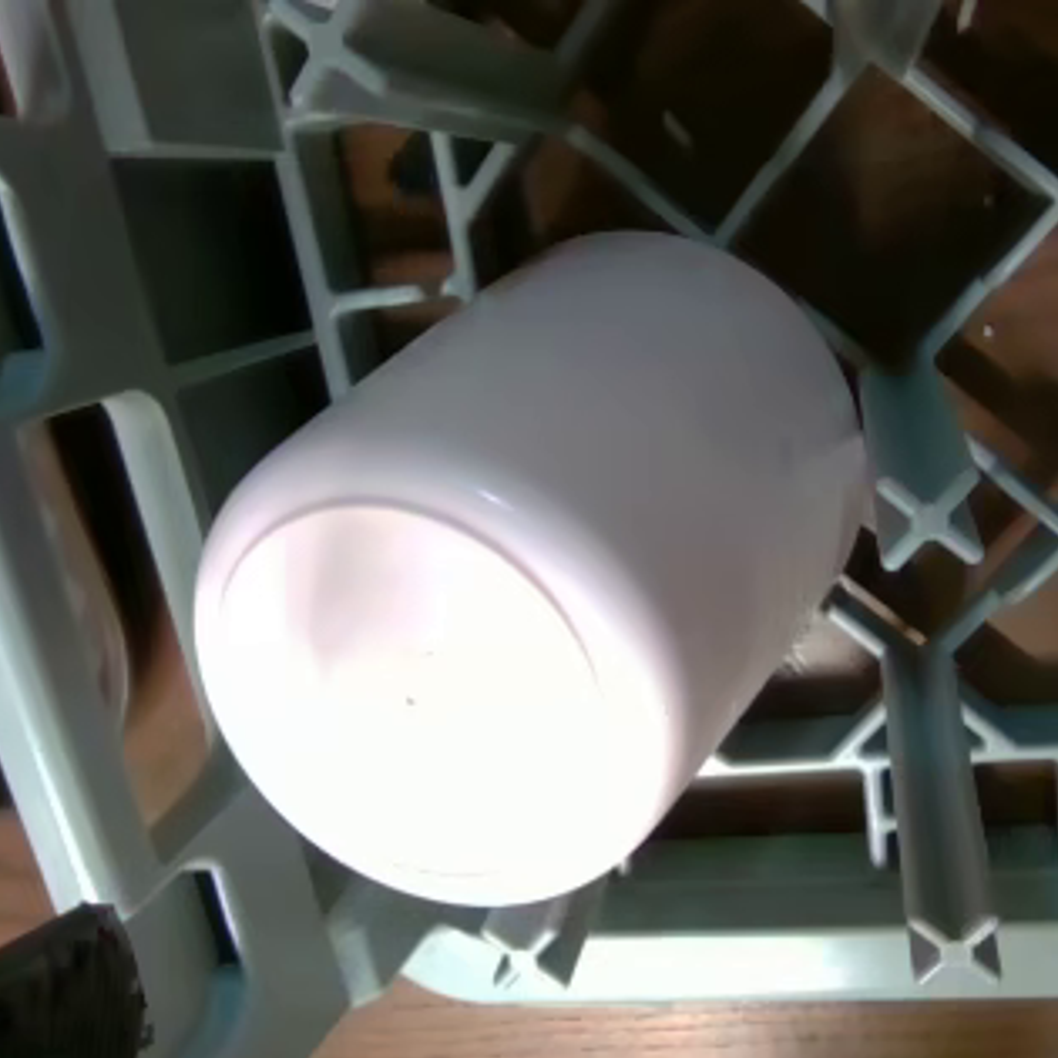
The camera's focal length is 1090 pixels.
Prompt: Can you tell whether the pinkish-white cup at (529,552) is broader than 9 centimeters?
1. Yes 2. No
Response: 2.

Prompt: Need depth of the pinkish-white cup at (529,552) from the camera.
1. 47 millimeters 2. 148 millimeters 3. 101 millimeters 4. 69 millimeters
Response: 3.

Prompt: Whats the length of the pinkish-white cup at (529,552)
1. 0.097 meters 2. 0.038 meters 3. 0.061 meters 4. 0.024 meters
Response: 1.

